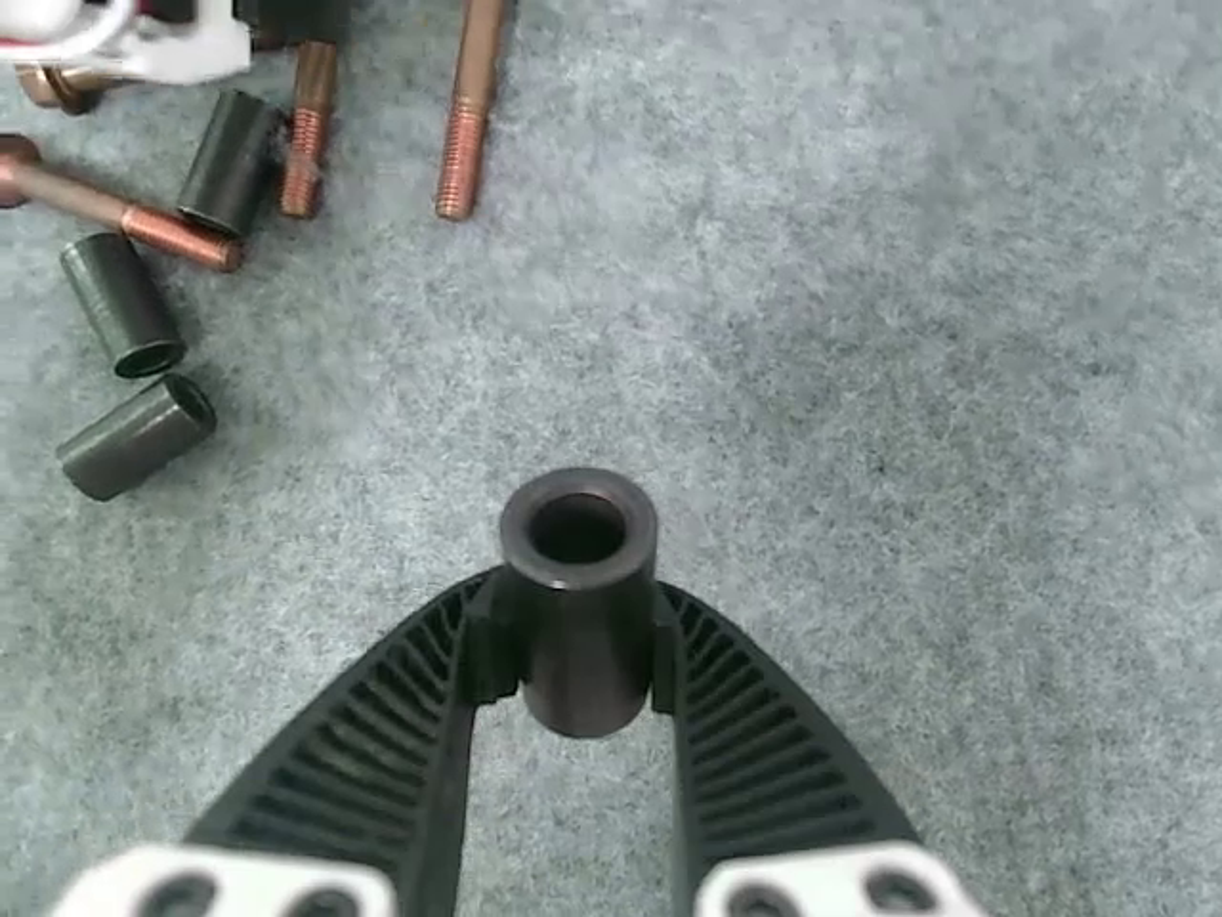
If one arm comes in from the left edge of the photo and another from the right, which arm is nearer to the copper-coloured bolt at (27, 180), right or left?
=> left
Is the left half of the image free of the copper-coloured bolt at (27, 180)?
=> no
